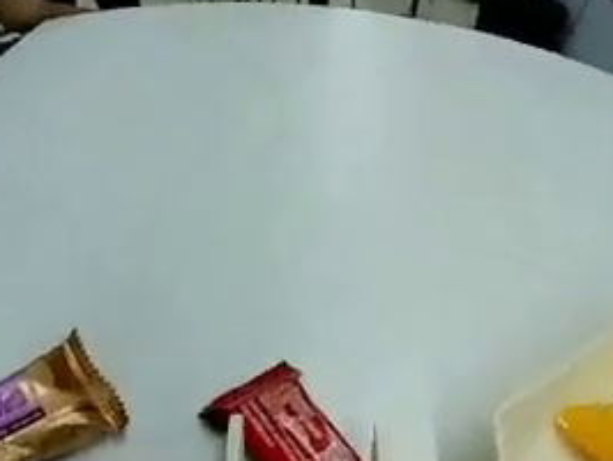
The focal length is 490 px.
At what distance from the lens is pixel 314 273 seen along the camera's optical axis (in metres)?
0.210

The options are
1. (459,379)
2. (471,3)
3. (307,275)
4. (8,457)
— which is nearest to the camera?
(8,457)

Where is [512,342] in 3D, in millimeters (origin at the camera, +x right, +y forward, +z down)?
(89, 192, 44)

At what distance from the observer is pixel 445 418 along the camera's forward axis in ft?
0.535

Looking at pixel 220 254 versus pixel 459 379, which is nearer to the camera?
pixel 459 379

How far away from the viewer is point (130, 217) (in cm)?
23.0

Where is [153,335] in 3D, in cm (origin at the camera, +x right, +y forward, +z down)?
(-6.0, 18.0, 3.9)

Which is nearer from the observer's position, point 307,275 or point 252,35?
point 307,275

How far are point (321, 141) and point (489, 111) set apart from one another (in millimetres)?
151

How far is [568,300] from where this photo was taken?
214mm

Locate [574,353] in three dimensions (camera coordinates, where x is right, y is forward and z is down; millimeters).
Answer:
(121, 191, 48)

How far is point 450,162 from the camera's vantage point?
28.9cm

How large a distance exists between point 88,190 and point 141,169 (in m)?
0.031

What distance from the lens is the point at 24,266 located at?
0.204 meters

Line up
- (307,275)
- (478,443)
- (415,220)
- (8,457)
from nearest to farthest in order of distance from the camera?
(8,457)
(478,443)
(307,275)
(415,220)

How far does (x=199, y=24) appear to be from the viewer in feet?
1.468

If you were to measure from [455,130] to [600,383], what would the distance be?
0.680 feet

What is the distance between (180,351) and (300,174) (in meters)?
0.124

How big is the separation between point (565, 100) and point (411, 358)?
0.355m

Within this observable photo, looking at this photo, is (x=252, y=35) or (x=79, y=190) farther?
(x=252, y=35)

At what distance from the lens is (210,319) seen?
0.616 feet

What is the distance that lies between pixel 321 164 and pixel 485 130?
13.6 cm

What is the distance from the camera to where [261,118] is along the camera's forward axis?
1.004ft
